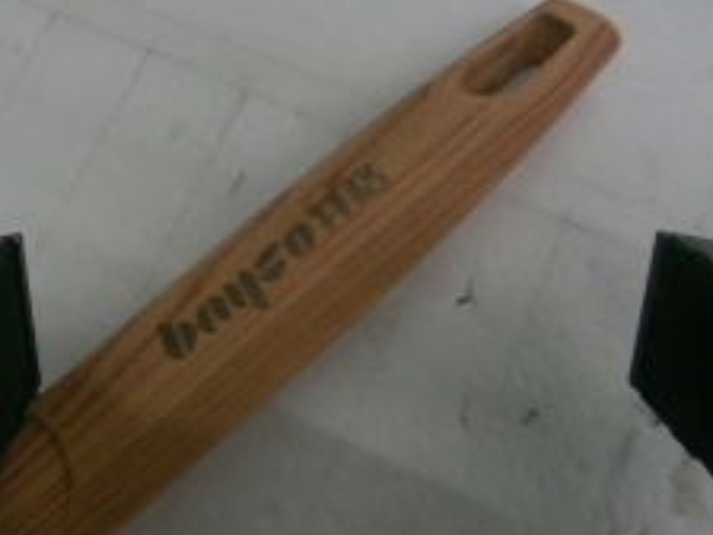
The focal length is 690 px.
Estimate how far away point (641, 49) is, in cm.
12.2
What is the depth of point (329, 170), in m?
0.10
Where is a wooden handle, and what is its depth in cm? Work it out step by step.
Pixel: (202, 358)
Edges: (247, 224), (340, 333)
Apparent span = √((340 - 247)² + (333 - 224)²) = 143 px
Physical span ≈ 2.0 cm
Distance = focal length · physical span / apparent span = 690 · 2.0 / 143 = 9.7 cm
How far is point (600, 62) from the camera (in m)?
0.11
